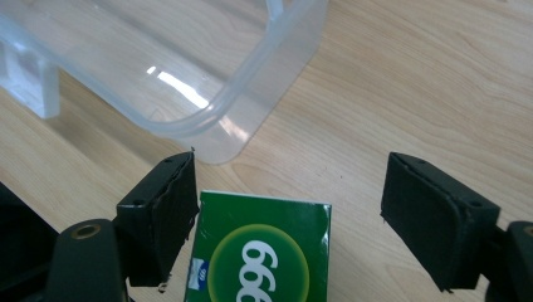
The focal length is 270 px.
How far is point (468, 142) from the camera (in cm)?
23.1
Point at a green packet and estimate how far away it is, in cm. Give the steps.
Position in the image: (259, 257)
Opposite edges: (194, 246), (328, 253)
Size in the image = sqrt((328 - 194)^2 + (253 - 246)^2) = 134 px
Actual size ≈ 7.3 cm
Distance from the camera = focal length * actual size / size in the image = 270 * 7.3 / 134 = 14.7 cm
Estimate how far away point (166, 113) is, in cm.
25.9
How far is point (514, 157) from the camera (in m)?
0.225
